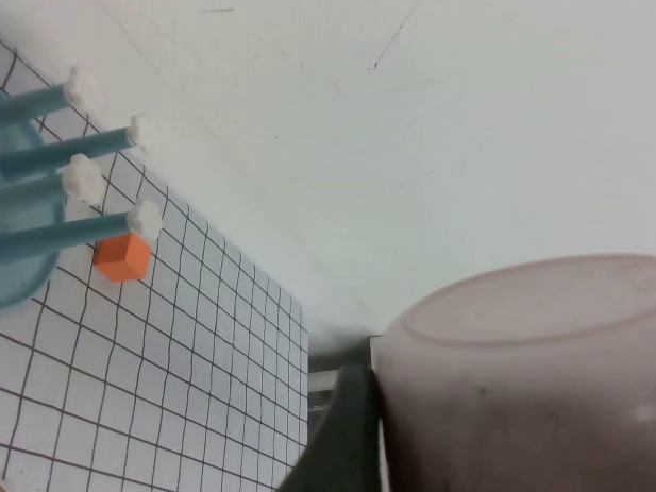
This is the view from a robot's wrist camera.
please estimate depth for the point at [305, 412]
The distance between the lens and the point at [305, 412] is 940 mm.

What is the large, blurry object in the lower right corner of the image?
A pinkish, rounded object with a flat top

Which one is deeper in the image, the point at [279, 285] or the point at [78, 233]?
Between the point at [78, 233] and the point at [279, 285], the more distant from the lens is the point at [279, 285].

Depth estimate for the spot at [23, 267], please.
The camera is separated from the spot at [23, 267] by 565 mm.

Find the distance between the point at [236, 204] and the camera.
The z-distance from the camera to the point at [236, 204] is 794 mm.

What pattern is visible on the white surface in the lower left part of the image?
The surface is marked with a grid of dark lines.

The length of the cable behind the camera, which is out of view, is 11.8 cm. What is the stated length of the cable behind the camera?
11.8 cm

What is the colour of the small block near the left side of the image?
The small block is orange.

